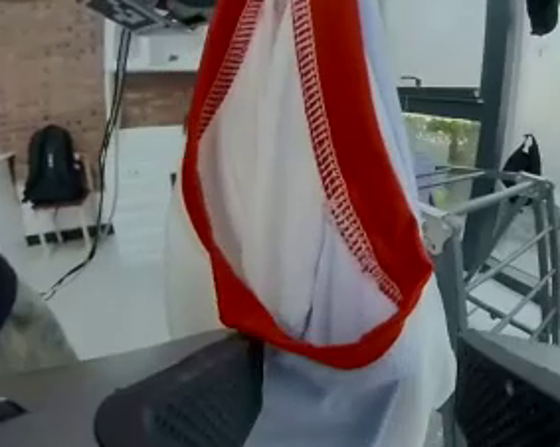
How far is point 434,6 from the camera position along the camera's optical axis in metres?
1.012

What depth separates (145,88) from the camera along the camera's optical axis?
2140 millimetres

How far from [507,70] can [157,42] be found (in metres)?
2.195

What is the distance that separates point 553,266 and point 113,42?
8.643ft

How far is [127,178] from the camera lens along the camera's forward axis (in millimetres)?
2421

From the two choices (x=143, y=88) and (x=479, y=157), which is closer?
(x=479, y=157)

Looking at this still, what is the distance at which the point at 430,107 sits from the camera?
1142 millimetres

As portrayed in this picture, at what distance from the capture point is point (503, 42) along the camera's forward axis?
0.720 m

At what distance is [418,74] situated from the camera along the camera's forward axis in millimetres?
1197

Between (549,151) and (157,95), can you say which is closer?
(549,151)

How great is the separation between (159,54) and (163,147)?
2.371 ft

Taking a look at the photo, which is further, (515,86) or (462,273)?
(515,86)

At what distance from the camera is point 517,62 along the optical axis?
0.754 m

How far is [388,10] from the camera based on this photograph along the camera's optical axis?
4.188ft

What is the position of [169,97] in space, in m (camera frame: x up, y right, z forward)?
(0.951, -0.898, 2.235)

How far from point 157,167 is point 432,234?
97.57 inches

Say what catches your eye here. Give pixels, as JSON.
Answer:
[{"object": "garment", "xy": [307, 178]}]

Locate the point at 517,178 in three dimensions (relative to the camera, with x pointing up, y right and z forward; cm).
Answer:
(9.7, 56.5, 56.9)
